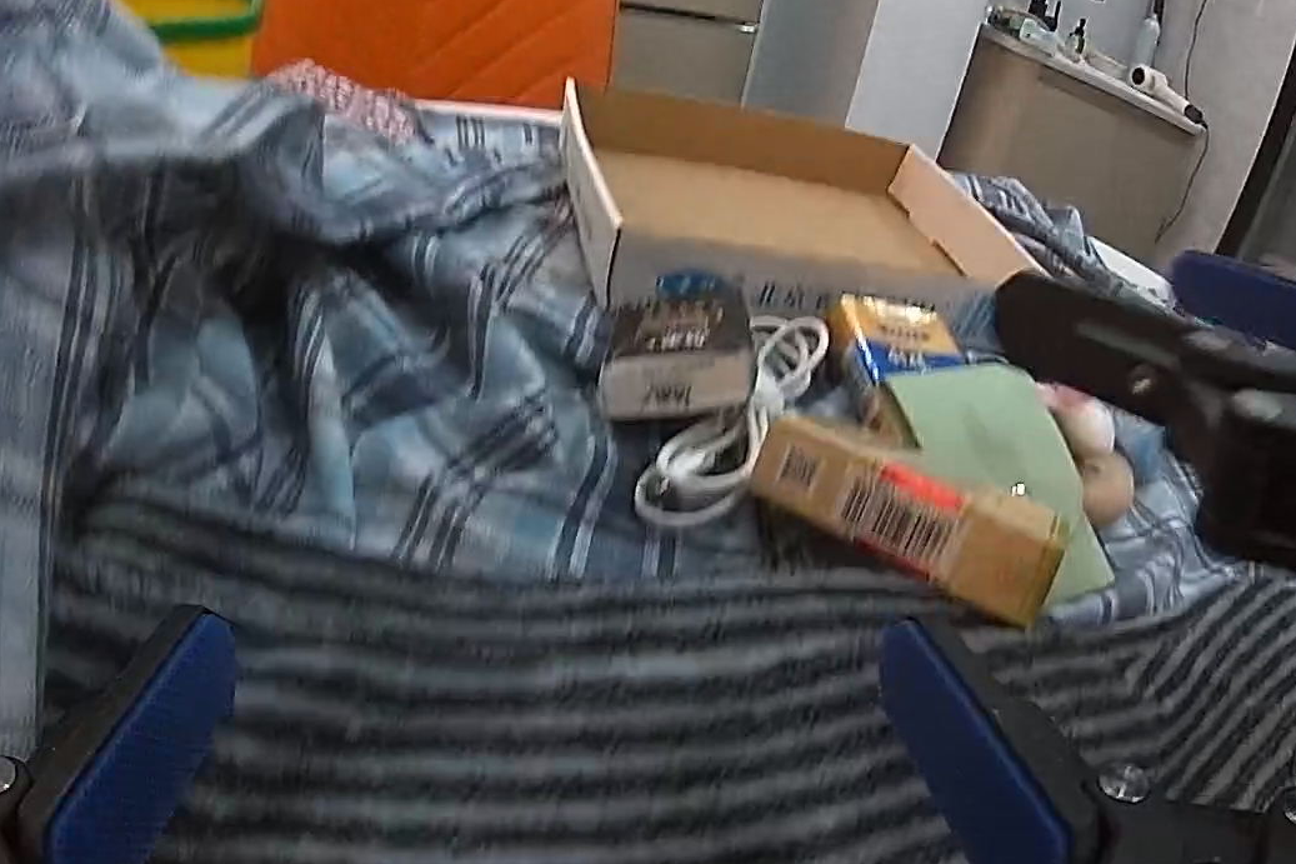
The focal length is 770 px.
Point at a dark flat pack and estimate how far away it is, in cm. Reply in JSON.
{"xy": [672, 350], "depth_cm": 23.4}
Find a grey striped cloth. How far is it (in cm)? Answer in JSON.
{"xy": [555, 807], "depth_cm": 11.8}
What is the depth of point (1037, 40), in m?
1.153
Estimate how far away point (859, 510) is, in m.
0.184
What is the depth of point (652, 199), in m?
0.401
